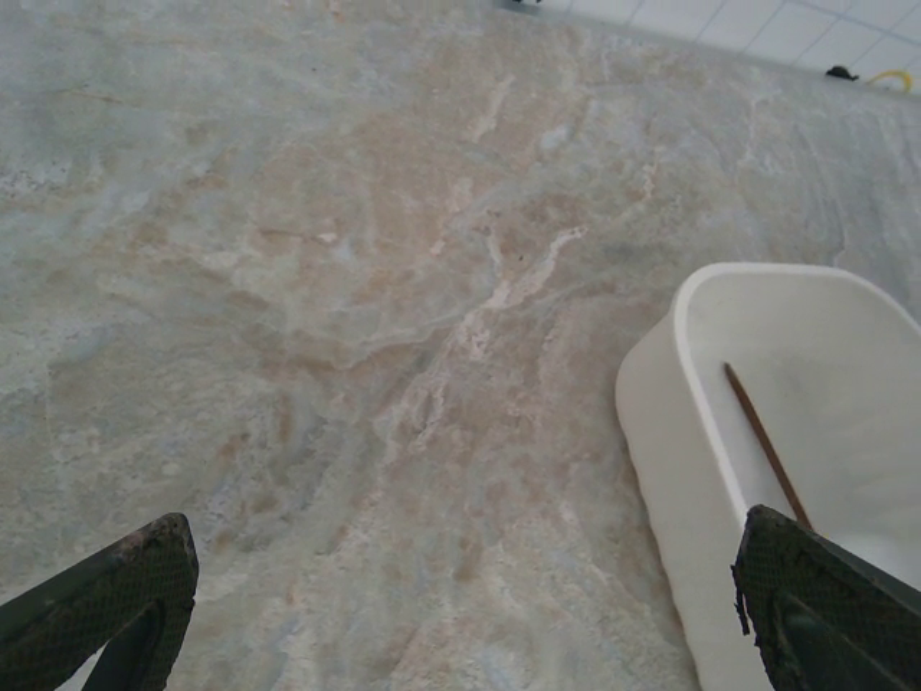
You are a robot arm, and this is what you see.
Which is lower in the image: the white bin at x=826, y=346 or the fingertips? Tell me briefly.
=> In the image, the fingertips appear lower than the white bin at x=826, y=346.
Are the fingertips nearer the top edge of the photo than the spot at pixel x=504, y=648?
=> Yes.
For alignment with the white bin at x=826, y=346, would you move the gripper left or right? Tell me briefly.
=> Right, as far as I can tell.
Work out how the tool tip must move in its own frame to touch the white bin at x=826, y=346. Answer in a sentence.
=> It's 20.0 cm to the right, 6.7 cm down and 20.4 cm forward in the gripper's frame.
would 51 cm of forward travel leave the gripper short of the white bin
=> no
